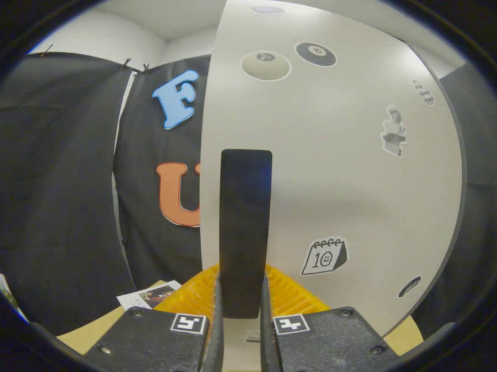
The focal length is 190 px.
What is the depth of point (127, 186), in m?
1.06
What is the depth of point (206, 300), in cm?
9.8
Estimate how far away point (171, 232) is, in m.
1.01
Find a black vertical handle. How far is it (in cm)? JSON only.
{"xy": [244, 163], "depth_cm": 11.8}
